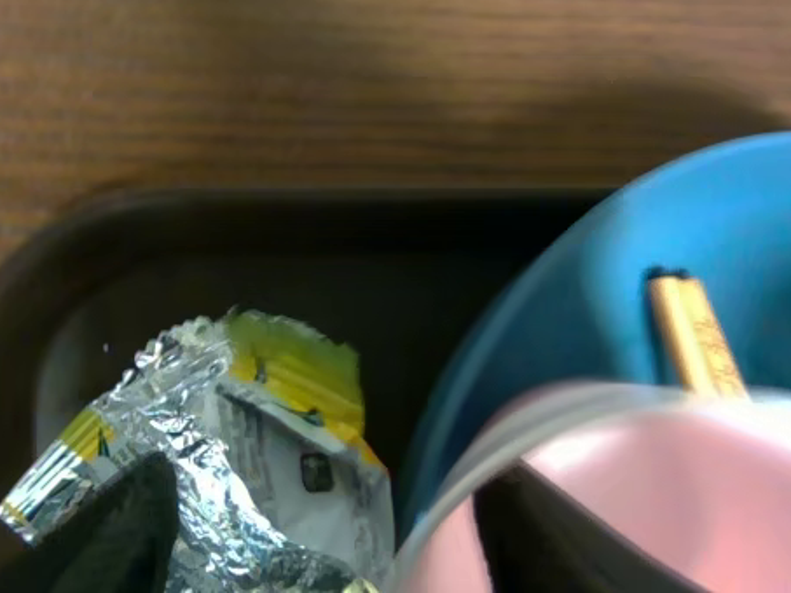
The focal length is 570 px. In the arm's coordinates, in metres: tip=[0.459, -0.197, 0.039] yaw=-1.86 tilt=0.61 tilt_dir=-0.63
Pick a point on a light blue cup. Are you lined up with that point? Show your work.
Light blue cup: at (748, 215)
Going straight down, the gripper lands at: (274, 437)
Offset right in the image ≈ 0.103 m
Offset up in the image ≈ 0.053 m
Image right, in the arm's axes = (cos(yaw), sin(yaw)) = (cos(-1.86), sin(-1.86)) = (-0.285, -0.958)
Image up, in the arm's axes = (-sin(yaw), cos(yaw)) = (0.958, -0.285)
Move = offset right × image right + offset up × image up = 0.103 × (-0.285, -0.958) + 0.053 × (0.958, -0.285) = (0.021, -0.114) m
New position = tip + move = (0.459, -0.197) + (0.021, -0.114) = (0.480, -0.311) m
Distance to move = √(0.021² + (-0.114)²) = 0.116 m
Lined up (within 0.02 m)? 0.116 ≥ 0.02, so no
